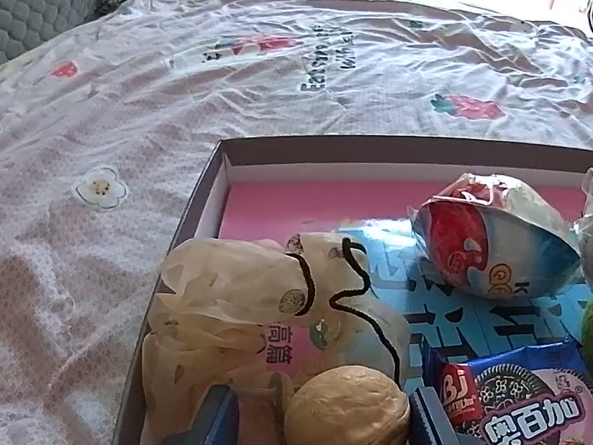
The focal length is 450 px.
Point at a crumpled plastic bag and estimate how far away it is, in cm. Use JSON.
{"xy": [219, 299], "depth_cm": 12.2}
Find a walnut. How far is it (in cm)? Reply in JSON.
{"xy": [345, 425], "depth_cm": 9.9}
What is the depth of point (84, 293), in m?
0.189
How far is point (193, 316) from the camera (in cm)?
11.8
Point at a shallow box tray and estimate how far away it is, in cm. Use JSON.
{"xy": [205, 191], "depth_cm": 21.5}
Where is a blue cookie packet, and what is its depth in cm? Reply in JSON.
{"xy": [536, 422], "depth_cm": 11.4}
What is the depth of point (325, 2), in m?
0.694
